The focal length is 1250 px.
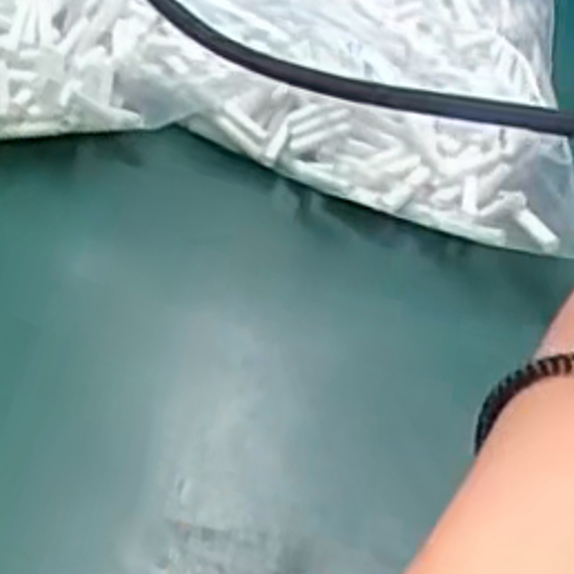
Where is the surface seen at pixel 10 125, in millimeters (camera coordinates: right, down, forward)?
(-96, -56, 426)

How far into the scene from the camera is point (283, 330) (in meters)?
0.396

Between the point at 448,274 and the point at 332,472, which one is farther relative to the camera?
the point at 448,274

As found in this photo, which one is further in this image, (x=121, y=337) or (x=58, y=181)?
(x=58, y=181)

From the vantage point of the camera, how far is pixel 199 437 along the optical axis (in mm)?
369

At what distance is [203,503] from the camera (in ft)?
1.147

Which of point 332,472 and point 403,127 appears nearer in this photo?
point 332,472

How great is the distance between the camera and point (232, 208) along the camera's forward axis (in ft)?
1.442

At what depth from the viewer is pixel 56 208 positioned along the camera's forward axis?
16.88 inches

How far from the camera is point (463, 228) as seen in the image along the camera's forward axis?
416 mm

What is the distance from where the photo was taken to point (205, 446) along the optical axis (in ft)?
1.200

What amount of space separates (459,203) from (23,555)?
19.2 cm

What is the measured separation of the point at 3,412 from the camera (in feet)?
1.203

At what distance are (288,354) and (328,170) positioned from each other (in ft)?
0.251

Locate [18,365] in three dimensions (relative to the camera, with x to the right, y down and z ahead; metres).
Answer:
(-0.082, 0.024, 0.380)

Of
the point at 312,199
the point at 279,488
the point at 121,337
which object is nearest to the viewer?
the point at 279,488

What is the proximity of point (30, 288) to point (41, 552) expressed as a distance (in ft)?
0.321

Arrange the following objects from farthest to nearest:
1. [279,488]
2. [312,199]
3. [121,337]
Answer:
[312,199] > [121,337] > [279,488]

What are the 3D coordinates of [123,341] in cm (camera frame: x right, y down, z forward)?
(-5.1, 1.7, 39.3)

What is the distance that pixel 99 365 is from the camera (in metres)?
0.385

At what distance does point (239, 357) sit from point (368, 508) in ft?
0.213

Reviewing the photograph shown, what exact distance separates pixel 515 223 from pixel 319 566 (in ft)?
0.444

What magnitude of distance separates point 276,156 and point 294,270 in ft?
0.150
